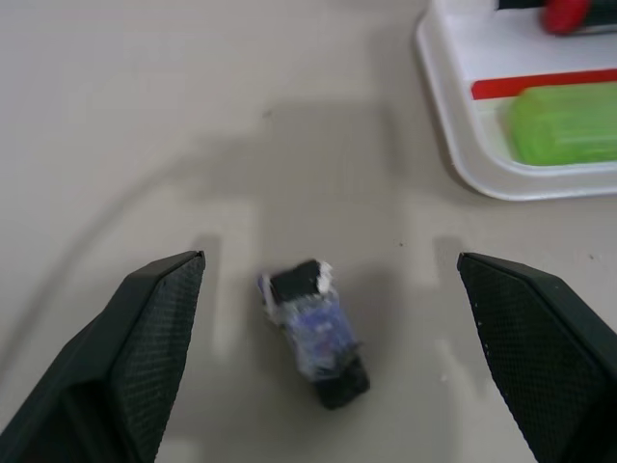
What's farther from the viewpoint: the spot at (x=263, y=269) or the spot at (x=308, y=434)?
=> The spot at (x=263, y=269).
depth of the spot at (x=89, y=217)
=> 13.9 cm.
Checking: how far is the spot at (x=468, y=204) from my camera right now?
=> 13.9 cm.
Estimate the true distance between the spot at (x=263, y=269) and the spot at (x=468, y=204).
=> 7.8 cm.
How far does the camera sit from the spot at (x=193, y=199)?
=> 14.2 cm.
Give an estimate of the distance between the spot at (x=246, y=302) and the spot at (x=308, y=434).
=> 4.4 cm.
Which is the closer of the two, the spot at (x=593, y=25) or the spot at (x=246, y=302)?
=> The spot at (x=246, y=302).
